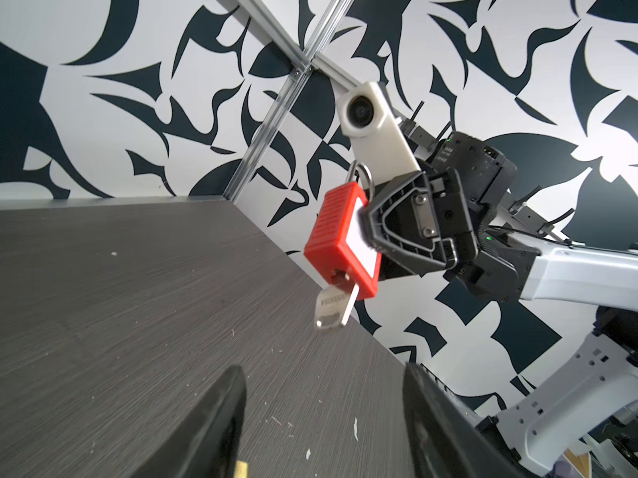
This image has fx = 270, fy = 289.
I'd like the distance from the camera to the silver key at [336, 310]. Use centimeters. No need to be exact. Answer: ~11 centimeters
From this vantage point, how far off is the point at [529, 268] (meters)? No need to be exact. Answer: ~0.27 meters
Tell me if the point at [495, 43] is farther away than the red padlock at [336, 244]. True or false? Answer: true
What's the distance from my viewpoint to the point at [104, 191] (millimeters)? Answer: ~508 millimeters
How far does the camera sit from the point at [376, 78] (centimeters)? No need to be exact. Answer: ~68 centimeters
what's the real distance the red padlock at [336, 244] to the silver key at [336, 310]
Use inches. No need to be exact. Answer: ~1 inch
